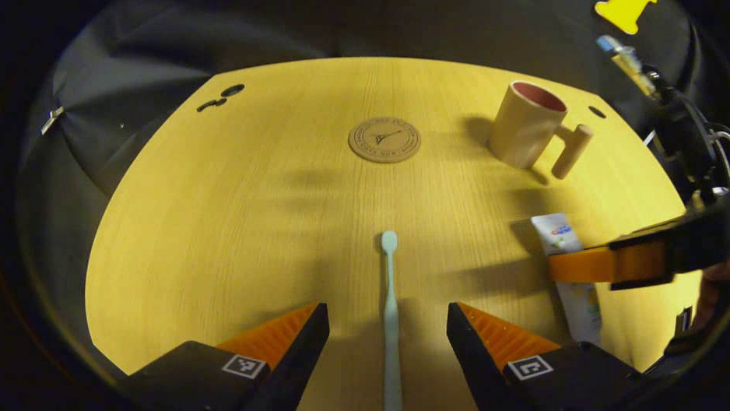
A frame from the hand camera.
1. Would you say the toothbrush at (391, 317) lies more than 40 centimetres from where the camera is? Yes or no?
No.
2. depth from camera for the spot at pixel (350, 157)
Reply in plain English.
The distance from the camera to the spot at pixel (350, 157) comes out to 29.1 centimetres.
3. Estimate how far from the lens the spot at pixel (521, 74) is. Reply in plain English.
The spot at pixel (521, 74) sits 45.3 centimetres from the camera.
4. What's the camera depth reading for the spot at pixel (507, 301)? Reply in plain English.
Seen from the camera, the spot at pixel (507, 301) lies at a depth of 18.0 centimetres.
5. Which sits in front relative to the camera, the spot at pixel (316, 202) or the spot at pixel (259, 34)? Reply in plain English.
The spot at pixel (316, 202) and the spot at pixel (259, 34) differ in depth, and the closer of them is the spot at pixel (316, 202).
6. Tell me the distance between the spot at pixel (507, 122) and the toothbrush at (391, 317). Reply in plain English.
Measured in 3D, the distance from the spot at pixel (507, 122) to the toothbrush at (391, 317) is 26.2 centimetres.
